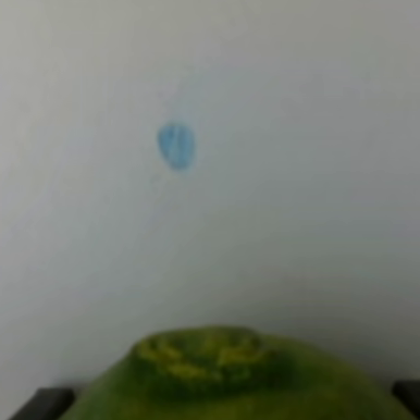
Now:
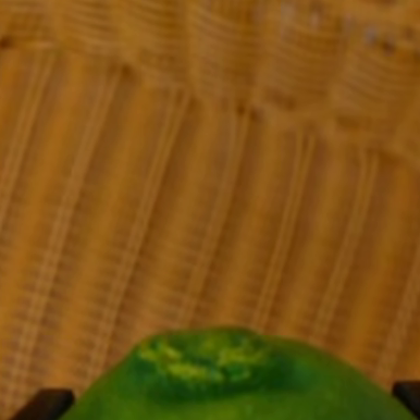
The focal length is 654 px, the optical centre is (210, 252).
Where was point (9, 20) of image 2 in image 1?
out of view
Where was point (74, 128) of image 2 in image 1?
out of view
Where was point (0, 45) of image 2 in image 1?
out of view
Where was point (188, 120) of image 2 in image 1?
out of view
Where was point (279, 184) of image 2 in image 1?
out of view
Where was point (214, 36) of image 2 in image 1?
out of view
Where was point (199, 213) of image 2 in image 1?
out of view
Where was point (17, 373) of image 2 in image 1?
out of view
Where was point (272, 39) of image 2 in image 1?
out of view
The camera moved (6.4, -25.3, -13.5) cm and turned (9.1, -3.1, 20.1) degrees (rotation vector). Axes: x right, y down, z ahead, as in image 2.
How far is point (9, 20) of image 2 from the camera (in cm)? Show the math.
Same point in image 1: out of view, so can't triangulate
Depth ≈ 22.8 cm
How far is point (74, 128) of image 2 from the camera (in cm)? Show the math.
Same point in image 1: out of view, so can't triangulate
Depth ≈ 23.8 cm
